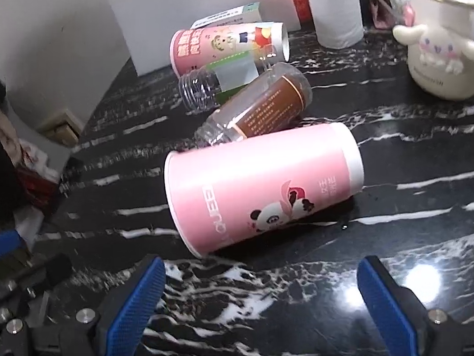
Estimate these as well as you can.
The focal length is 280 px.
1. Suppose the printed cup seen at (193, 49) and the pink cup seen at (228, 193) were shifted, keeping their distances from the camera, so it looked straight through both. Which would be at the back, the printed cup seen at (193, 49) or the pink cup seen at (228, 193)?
The printed cup.
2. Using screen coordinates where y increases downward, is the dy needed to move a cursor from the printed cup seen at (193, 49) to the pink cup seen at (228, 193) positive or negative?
Positive.
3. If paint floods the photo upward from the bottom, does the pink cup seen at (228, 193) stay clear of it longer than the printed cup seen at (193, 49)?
No.
